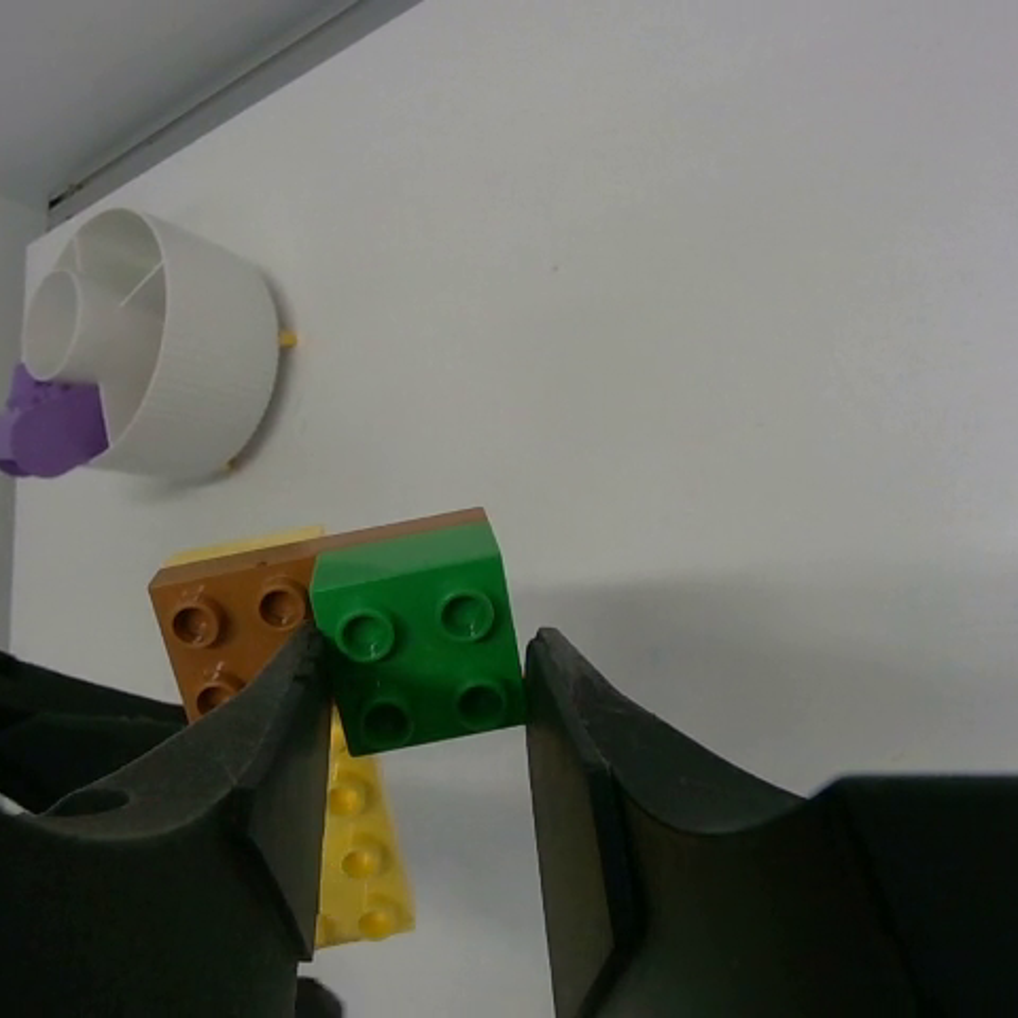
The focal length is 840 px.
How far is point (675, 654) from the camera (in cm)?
33.6
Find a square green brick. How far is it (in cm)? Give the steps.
Location: (412, 609)
Edges: (398, 539), (436, 739)
Apparent span = √((436 − 398)² + (739 − 539)²) = 204 px
True span ≈ 3.4 cm
Distance from the camera = focal length × true span ÷ apparent span = 840 × 3.4 ÷ 204 = 14.0 cm
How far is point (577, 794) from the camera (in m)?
0.088
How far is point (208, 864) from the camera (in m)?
0.063
